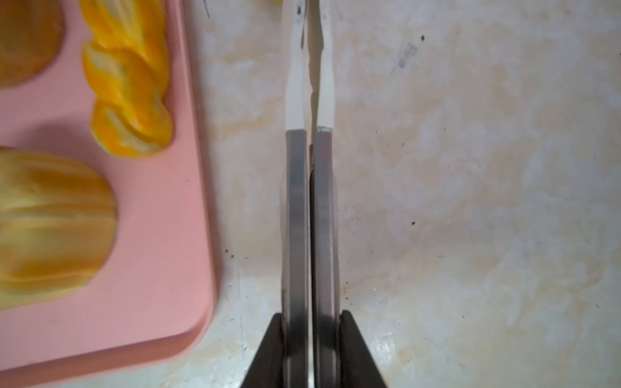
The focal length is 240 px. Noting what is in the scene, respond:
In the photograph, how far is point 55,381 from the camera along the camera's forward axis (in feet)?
0.460

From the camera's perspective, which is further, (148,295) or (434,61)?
(434,61)

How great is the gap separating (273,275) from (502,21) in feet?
0.831

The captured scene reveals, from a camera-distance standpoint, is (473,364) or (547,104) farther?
(547,104)

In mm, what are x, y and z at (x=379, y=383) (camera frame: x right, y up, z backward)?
(18, -46, -62)

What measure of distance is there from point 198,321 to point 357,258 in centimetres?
11.4

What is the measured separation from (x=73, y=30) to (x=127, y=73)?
0.086 metres

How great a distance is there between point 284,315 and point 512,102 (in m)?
0.218

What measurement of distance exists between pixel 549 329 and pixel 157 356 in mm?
261

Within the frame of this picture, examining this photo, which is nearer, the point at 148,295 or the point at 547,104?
the point at 148,295

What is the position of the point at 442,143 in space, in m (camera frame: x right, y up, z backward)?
(0.098, 0.035, -0.176)

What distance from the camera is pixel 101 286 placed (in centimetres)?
15.7

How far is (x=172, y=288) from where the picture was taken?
15.8 cm

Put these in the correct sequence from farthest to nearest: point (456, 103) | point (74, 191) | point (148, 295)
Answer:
point (456, 103)
point (148, 295)
point (74, 191)

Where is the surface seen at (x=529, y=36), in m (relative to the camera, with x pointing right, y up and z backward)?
(0.172, 0.116, -0.187)

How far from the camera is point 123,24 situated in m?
0.147

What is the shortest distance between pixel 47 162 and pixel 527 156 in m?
0.314

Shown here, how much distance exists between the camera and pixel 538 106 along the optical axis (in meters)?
0.181

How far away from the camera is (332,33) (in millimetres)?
182

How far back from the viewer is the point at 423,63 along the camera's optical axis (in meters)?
0.182

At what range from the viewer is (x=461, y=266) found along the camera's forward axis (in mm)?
168

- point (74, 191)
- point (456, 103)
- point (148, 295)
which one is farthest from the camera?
point (456, 103)

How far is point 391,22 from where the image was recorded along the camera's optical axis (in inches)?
7.28
